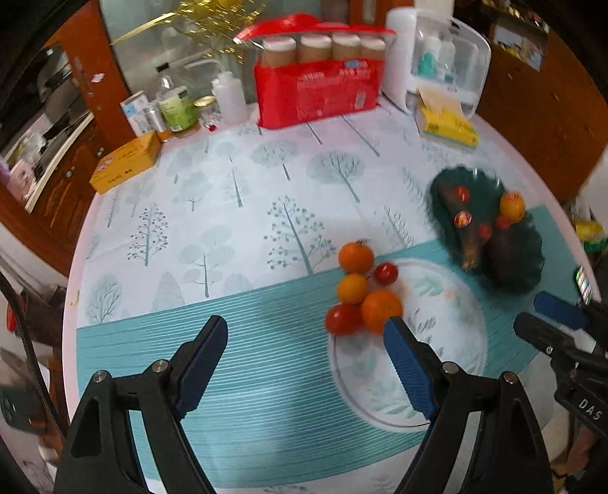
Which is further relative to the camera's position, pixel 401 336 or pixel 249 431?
pixel 249 431

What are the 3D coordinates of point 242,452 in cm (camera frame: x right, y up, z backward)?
(-6.2, -20.1, -17.3)

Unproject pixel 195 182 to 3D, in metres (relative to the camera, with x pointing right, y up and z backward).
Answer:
(-0.184, 0.130, -0.358)

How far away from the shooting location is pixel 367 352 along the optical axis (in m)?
0.221

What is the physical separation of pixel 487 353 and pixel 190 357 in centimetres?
30.8

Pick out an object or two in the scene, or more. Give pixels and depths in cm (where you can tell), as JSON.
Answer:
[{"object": "dark green scalloped plate", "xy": [528, 281]}, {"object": "round white placemat", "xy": [453, 323], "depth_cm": 22.7}, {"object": "striped teal mat", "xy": [236, 342], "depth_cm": 23.3}]

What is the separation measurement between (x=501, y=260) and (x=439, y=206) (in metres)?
0.116

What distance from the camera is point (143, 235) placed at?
312 millimetres

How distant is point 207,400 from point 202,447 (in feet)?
0.196

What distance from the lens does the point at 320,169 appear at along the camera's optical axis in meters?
0.352

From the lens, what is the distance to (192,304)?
0.255 m

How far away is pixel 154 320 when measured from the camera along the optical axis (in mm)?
245

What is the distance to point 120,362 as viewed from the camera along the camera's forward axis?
8.51 inches

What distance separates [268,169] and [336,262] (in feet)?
0.641

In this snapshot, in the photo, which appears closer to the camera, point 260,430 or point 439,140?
point 260,430

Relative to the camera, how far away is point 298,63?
11.66 inches

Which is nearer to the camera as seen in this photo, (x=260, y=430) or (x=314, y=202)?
(x=260, y=430)

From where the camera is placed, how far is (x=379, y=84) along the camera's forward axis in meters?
0.388
